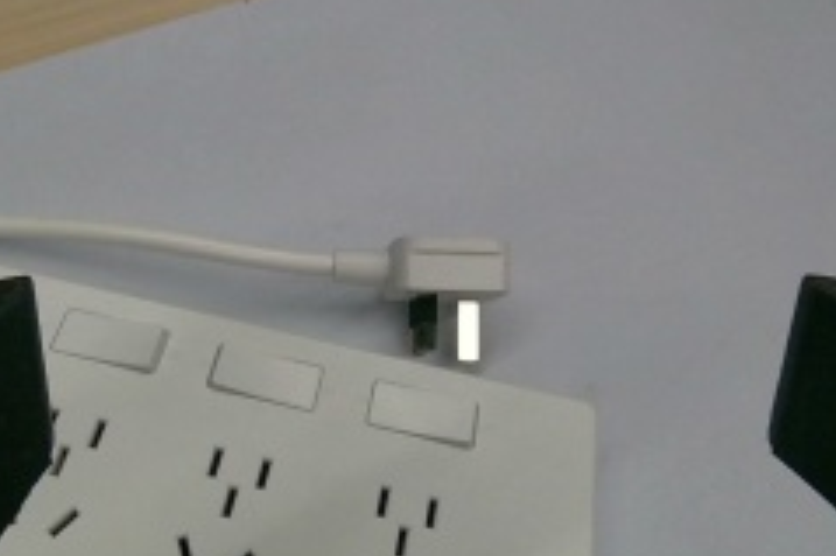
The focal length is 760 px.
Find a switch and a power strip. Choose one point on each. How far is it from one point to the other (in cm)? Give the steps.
Switch: pixel (418, 410), depth ≈ 20.7 cm
Power strip: pixel (306, 519), depth ≈ 18.9 cm
Gap in the image plane ≈ 3.8 cm
Depth gap = 20.7 - 18.9 = 1.8 cm
Total distance = sqrt(gap in the image plane^2 + depth gap^2) = sqrt(3.8^2 + 1.8^2) = 4.2 cm
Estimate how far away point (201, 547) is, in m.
0.184
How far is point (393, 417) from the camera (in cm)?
20.6
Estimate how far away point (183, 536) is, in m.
0.185
